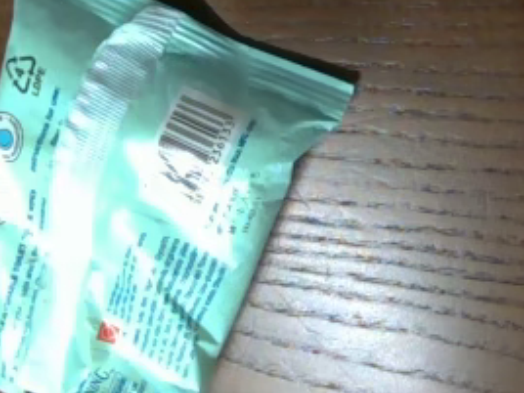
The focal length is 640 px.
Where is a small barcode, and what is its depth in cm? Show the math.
Position in the image: (198, 130)
Edge pixels: (175, 185), (211, 101)
Size in pixels = sqrt((211 - 175)**2 + (185 - 101)**2) = 91 px
Real size ~ 2.1 cm
Distance = focal length * real size / size in pixels = 640 * 2.1 / 91 = 14.8 cm
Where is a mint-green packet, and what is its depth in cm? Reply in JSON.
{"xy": [153, 126], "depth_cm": 14.2}
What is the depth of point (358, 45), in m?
0.140
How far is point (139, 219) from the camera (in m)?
0.148
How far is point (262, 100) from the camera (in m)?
0.141
